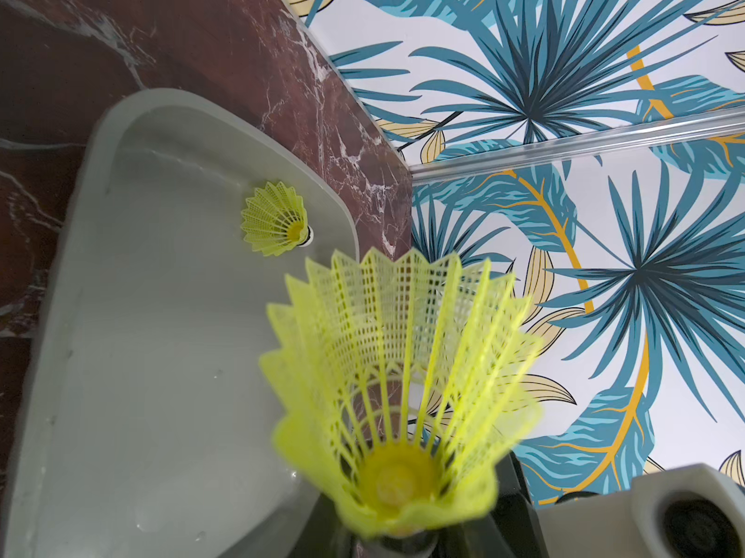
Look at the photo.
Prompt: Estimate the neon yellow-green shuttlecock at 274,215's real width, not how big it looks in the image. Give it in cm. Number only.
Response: 6.1

